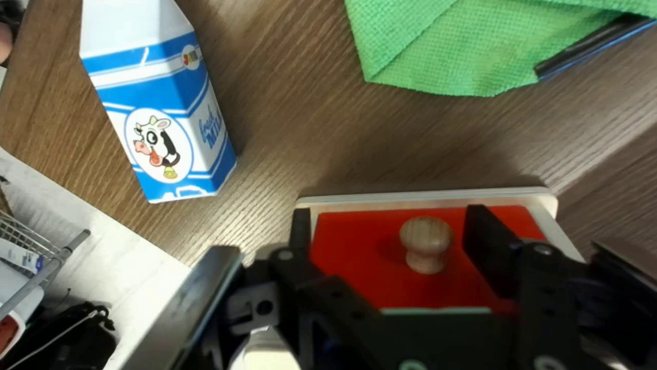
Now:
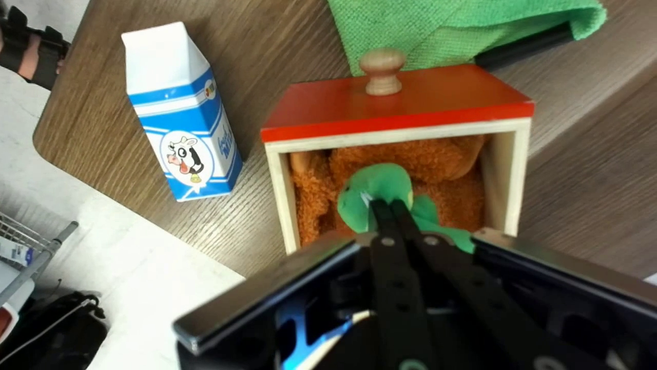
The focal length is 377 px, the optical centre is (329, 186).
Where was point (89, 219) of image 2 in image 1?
[101, 227]
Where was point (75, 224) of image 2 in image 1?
[87, 232]
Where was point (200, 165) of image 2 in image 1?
[175, 155]
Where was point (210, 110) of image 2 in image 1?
[188, 83]
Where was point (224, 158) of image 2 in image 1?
[208, 147]
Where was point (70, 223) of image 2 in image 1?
[82, 231]
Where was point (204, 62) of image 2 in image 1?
[185, 23]
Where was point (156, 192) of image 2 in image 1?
[134, 194]
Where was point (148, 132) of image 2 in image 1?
[108, 111]
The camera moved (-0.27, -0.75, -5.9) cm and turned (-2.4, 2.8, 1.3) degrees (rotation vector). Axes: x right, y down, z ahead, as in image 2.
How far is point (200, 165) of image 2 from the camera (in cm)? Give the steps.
Match in image 1: (175, 155)
Lens distortion: small
Corrected for the turn = (175, 155) rotated by (2.4, -2.8, -1.3) degrees = (151, 142)
Shift in x = 151 - 200 = -49 px
Pixels from centre = 151 - 329 = -178 px
Depth = (focal length * move right - pixels from centre * move ahead) / shift = (377 * (-0.27) - (-178) * (-5.9)) / (-49) = (-101.79 - 1050.2) / (-49) = -1151.99 / (-49) = 23.5 cm
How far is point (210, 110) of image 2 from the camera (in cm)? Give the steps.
Match in image 1: (188, 83)
Lens distortion: small
Corrected for the turn = (188, 83) rotated by (2.4, -2.8, -1.3) degrees = (162, 67)
Shift in x = 162 - 210 = -48 px
Pixels from centre = 162 - 329 = -167 px
Depth = (focal length * move right - pixels from centre * move ahead) / shift = (377 * (-0.27) - (-167) * (-5.9)) / (-48) = (-101.79 - 985.3) / (-48) = -1087.09 / (-48) = 22.6 cm
